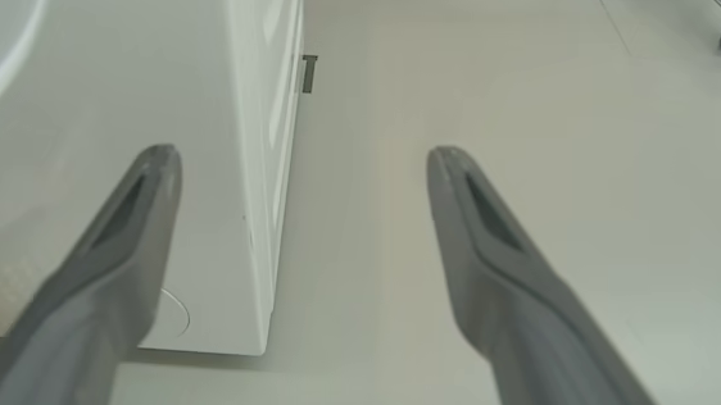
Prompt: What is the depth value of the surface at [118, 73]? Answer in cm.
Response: 28.6 cm or so.

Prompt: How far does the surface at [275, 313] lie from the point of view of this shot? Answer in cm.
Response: Estimated at 55.9 cm.

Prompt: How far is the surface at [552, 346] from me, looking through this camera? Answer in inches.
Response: 2.8 in.

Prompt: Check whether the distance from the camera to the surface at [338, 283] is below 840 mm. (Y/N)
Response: Y.

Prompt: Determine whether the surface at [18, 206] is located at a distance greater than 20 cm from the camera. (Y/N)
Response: Y.

